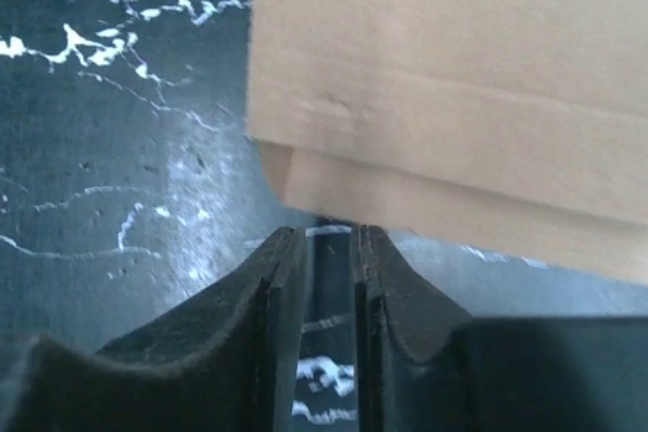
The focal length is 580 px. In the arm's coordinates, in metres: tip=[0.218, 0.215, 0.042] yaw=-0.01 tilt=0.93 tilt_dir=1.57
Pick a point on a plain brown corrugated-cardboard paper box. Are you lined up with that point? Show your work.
Plain brown corrugated-cardboard paper box: at (537, 31)
Spot straight below the gripper: (327, 230)
Gap right in the image ≈ 0.048 m
Gap up in the image ≈ 0.047 m
Image right, in the arm's axes = (cos(yaw), sin(yaw)) = (cos(-0.01), sin(-0.01)) = (1.000, -0.010)
Image up, in the arm's axes = (-sin(yaw), cos(yaw)) = (0.010, 1.000)
Move = gap right × image right + gap up × image up = 0.048 × (1.000, -0.010) + 0.047 × (0.010, 1.000) = (0.048, 0.047) m
New position = tip + move = (0.218, 0.215) + (0.048, 0.047) = (0.266, 0.262) m
Distance to move = √(0.048² + 0.047²) = 0.067 m
Lined up (within 0.02 m)? 0.067 ≥ 0.02, so no
